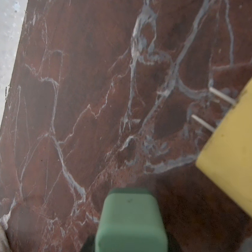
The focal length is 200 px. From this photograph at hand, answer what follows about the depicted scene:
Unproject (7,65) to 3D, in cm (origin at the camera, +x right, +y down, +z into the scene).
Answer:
(-18.8, -9.1, 32.5)

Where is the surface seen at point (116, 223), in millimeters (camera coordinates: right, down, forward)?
(-3, 33, 73)

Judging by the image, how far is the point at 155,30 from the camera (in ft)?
0.409

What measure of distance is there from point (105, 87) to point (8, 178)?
22.5 centimetres

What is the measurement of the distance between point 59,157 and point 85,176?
4.5 centimetres

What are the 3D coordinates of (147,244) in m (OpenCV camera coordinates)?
(0.008, 0.038, 0.069)

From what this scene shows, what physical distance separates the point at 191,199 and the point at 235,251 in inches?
1.05

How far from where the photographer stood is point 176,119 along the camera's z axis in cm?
11.3

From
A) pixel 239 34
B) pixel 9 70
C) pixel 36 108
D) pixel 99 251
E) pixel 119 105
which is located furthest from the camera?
pixel 9 70

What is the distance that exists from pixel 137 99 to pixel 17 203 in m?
0.231

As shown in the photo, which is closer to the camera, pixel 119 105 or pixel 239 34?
pixel 239 34

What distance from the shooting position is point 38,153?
0.229m

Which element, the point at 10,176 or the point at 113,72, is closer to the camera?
the point at 113,72

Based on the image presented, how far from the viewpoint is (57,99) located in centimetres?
20.5

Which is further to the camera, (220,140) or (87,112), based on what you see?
(87,112)

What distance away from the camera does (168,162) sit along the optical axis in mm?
115

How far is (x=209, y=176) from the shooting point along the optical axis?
76mm

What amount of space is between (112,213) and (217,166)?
4.3 cm

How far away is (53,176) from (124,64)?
12.9cm

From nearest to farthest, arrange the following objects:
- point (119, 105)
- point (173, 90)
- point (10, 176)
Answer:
point (173, 90)
point (119, 105)
point (10, 176)

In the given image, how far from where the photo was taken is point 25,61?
0.264 metres

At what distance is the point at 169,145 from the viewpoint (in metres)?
0.115

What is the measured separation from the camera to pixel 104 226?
72 mm
